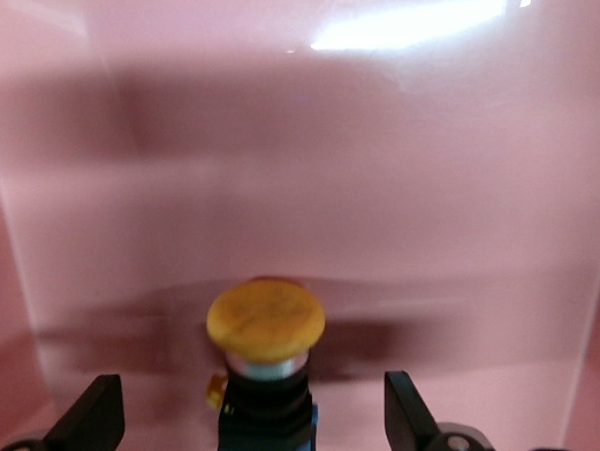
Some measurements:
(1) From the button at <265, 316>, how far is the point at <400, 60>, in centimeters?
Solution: 9.9 centimeters
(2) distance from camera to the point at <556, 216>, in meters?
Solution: 0.164 meters
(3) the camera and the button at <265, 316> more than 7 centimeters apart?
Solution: Yep
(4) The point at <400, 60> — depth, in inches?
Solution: 5.8 inches
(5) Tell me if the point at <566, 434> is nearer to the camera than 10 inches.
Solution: Yep
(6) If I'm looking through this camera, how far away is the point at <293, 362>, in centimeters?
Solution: 15.7 centimeters
